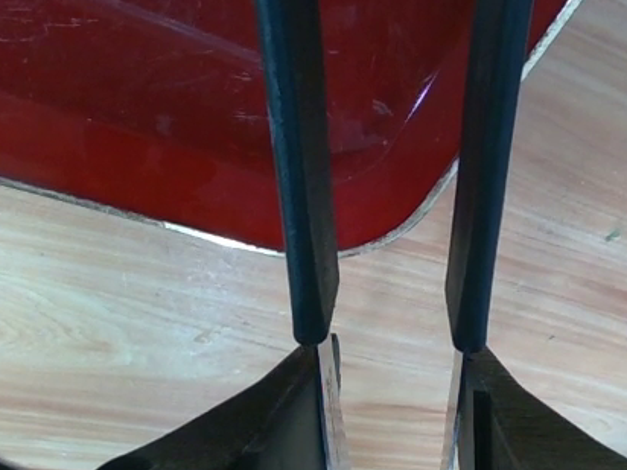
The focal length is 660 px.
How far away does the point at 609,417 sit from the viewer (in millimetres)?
271

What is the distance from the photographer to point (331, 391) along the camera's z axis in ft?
0.444

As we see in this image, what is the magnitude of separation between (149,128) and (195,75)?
0.062 feet

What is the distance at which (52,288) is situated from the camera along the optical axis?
209 mm

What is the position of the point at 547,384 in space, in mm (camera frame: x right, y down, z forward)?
(94, 60, 251)

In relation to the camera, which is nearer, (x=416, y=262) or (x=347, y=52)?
(x=347, y=52)

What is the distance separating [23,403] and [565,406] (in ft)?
0.699

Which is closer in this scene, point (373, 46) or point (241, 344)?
point (373, 46)

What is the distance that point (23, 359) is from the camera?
9.34 inches

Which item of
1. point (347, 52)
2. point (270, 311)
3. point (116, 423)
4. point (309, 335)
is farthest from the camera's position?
point (116, 423)

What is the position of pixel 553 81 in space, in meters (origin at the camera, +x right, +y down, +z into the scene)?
(0.057, -0.037, 0.150)

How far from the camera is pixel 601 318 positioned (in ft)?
0.716

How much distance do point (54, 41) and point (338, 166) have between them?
67 millimetres

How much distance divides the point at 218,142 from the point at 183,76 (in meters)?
0.019

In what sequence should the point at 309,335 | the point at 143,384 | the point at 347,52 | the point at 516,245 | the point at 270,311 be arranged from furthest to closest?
1. the point at 143,384
2. the point at 270,311
3. the point at 516,245
4. the point at 347,52
5. the point at 309,335

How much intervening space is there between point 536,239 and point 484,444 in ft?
0.380

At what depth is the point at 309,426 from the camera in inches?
4.36

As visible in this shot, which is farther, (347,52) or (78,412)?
(78,412)

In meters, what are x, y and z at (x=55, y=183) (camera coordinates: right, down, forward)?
(-0.054, -0.011, 0.152)

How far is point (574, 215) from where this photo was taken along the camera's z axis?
7.15 inches

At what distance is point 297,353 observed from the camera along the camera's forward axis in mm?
126

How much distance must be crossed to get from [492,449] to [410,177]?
0.278 ft

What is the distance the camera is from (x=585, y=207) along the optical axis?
0.589 feet
